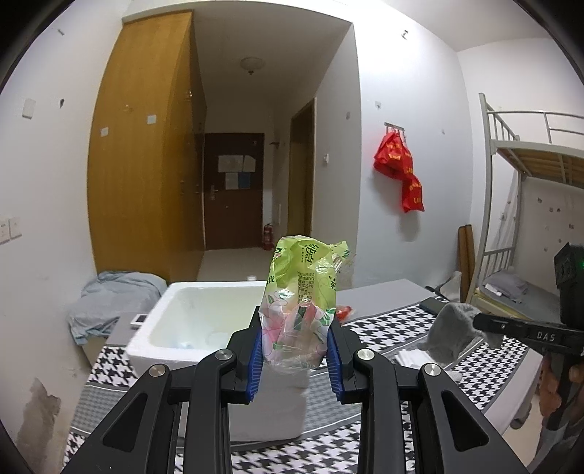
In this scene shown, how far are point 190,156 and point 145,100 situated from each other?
1.241 m

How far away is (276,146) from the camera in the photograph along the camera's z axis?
11.271 ft

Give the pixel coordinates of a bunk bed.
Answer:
(538, 302)

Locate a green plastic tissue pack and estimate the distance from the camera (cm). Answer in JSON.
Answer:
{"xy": [302, 292], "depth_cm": 10.9}

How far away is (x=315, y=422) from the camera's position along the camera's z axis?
250 mm

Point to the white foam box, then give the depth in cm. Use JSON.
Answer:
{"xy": [190, 328], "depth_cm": 30.7}

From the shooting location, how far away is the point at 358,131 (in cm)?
134.6

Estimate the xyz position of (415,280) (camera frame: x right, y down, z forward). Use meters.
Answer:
(1.115, 0.246, 1.831)

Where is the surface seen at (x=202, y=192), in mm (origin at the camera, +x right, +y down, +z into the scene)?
(-1555, -1049, 3523)

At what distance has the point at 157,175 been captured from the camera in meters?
1.116

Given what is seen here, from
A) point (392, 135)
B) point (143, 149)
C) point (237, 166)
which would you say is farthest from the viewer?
point (237, 166)

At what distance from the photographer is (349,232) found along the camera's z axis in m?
1.612

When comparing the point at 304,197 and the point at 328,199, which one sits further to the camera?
the point at 304,197

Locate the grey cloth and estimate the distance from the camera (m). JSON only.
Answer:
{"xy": [453, 328], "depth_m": 0.203}

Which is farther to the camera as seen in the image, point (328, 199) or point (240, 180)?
point (240, 180)

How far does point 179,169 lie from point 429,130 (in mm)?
2173

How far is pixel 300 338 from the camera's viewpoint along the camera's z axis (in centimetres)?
9.7

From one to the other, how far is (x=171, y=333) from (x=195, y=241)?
8.644 ft

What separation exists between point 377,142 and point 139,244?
173.8 centimetres

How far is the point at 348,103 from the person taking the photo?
1.398m

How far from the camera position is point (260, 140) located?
11.636 ft
